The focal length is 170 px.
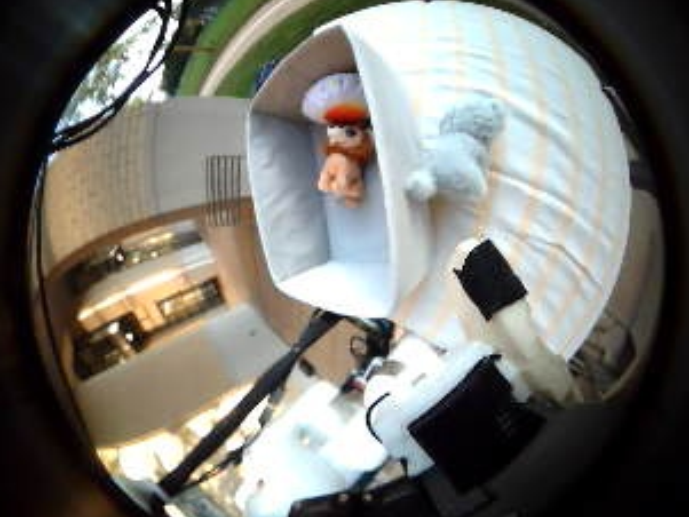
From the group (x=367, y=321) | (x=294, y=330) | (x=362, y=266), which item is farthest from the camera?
(x=294, y=330)

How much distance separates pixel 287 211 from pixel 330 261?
0.143m

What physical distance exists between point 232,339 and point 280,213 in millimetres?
4053

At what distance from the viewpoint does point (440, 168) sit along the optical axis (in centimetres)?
15.6

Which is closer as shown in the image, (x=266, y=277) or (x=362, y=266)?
(x=362, y=266)

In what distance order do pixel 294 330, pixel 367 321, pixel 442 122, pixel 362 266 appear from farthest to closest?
pixel 294 330, pixel 367 321, pixel 362 266, pixel 442 122

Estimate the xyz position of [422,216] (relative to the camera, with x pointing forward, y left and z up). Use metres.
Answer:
(0.208, -0.099, 0.054)

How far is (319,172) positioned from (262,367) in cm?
355.4

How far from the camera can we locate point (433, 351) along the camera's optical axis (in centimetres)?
33.2

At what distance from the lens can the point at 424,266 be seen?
22.8 centimetres

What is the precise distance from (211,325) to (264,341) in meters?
1.452

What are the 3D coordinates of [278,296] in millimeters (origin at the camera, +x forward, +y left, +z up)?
(2664, 1062, -606)

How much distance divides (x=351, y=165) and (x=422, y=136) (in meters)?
0.122

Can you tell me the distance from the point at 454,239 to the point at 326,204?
26.0cm

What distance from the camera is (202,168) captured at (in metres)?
0.912

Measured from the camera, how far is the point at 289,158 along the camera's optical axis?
30.3 centimetres

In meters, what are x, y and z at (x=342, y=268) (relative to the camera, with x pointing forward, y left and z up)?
(0.336, 0.004, -0.020)

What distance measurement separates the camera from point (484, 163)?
145mm

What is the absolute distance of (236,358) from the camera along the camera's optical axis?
9.075 feet

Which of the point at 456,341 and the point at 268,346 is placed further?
the point at 268,346

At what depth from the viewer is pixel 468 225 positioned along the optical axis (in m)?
0.222

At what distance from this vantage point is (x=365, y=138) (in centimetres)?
24.4
